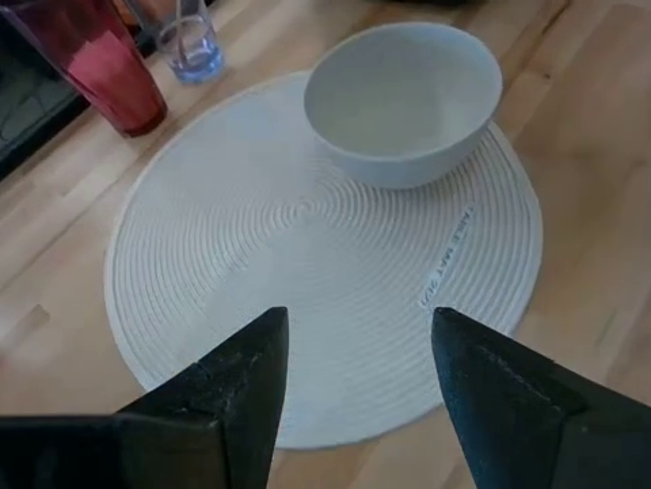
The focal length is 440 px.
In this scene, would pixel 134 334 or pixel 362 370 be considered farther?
pixel 134 334

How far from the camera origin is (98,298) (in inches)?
14.84

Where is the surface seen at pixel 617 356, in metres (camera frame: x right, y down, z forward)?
(0.180, 0.069, 0.270)

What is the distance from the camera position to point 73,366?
0.347 metres

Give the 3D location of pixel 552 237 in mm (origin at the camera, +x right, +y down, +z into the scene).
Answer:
(165, -5, 319)

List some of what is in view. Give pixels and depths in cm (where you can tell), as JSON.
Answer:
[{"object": "plain white ceramic bowl", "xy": [403, 99], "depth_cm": 38.8}, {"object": "large round white woven mat", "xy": [289, 258], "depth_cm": 35.4}, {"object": "clear purplish glass", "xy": [194, 40]}, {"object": "translucent pink plastic cup", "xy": [87, 61], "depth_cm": 40.5}]

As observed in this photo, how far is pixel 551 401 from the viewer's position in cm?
6.2

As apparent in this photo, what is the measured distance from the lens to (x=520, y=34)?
0.436 m

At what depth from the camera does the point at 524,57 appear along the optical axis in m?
0.419

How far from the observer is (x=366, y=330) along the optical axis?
1.019ft

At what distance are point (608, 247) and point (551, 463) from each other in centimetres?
29.8

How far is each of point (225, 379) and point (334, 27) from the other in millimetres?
516

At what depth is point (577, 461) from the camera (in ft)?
0.181

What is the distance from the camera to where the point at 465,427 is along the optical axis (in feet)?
0.285

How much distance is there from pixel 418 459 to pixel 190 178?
1.030 ft

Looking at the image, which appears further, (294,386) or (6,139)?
(6,139)

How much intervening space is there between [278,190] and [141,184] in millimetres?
149
